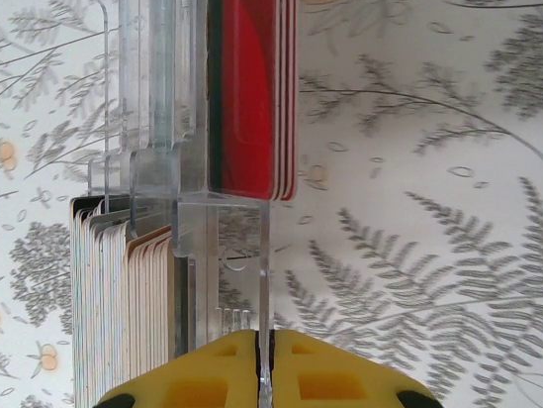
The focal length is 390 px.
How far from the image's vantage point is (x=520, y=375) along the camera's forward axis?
16.0 cm

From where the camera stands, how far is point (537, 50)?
0.152m

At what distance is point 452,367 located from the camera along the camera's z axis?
0.166 metres

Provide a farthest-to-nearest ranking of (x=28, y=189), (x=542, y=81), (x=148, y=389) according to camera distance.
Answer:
(x=28, y=189) → (x=542, y=81) → (x=148, y=389)

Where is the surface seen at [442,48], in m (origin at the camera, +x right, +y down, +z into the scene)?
(0.070, -0.064, 0.160)

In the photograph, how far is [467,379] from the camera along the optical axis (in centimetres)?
16.5

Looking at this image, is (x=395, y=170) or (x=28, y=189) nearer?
(x=395, y=170)

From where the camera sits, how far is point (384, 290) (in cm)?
17.1

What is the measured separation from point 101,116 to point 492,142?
18.3 centimetres

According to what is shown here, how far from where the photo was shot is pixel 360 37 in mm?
166

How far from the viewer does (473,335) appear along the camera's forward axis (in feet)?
0.536

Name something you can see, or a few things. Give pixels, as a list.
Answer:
- clear tray (168, 113)

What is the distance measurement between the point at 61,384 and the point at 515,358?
0.228 meters

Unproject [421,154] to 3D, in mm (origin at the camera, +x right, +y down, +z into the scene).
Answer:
(63, -21, 164)

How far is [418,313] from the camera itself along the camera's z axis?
168mm

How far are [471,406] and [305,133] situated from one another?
13.7 centimetres

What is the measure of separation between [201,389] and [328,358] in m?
0.025

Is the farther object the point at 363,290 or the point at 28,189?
the point at 28,189
